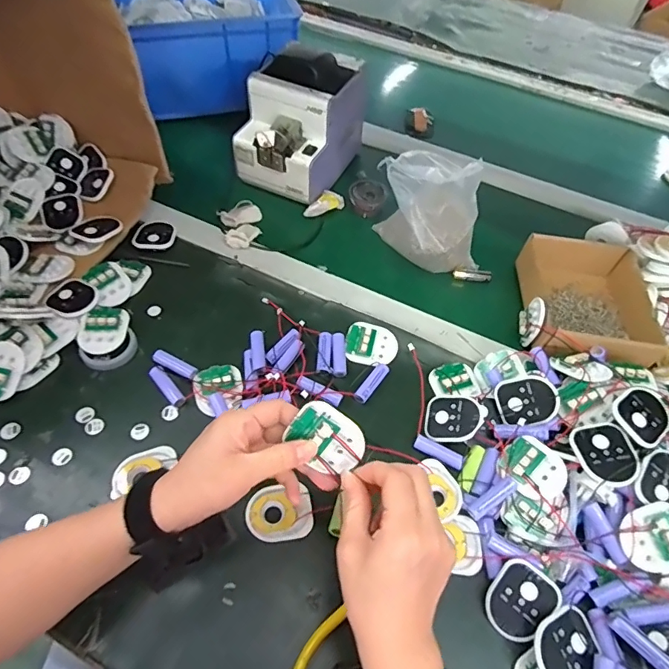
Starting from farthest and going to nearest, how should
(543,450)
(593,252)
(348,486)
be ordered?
(593,252) > (543,450) > (348,486)

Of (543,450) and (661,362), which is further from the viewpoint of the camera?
(661,362)

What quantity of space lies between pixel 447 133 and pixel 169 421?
66.3cm

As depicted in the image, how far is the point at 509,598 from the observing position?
390mm

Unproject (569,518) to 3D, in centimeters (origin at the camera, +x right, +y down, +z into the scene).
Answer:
(20.9, 16.3, 42.4)

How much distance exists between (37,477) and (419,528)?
356 millimetres

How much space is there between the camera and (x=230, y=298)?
57.1 centimetres

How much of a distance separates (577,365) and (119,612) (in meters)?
0.47

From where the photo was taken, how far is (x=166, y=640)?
14.50 inches

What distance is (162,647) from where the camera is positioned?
0.37 m

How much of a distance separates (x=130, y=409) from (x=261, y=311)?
0.578 ft

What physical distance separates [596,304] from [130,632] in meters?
0.60

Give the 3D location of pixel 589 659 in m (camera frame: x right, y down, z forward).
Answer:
(0.195, 0.249, 0.365)

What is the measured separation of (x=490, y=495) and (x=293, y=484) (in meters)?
0.19

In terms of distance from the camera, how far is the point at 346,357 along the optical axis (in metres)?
0.52

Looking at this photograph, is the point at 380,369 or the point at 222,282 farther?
the point at 222,282

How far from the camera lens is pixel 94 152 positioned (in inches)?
26.54

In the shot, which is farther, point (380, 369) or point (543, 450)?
point (380, 369)

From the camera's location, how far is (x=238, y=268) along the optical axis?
59.8 centimetres

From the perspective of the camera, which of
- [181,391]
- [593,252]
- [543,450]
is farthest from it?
[593,252]

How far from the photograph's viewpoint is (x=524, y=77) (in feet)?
3.11

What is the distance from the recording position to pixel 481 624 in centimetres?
39.1

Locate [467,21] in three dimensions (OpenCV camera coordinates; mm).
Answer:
(301, -704, 1074)
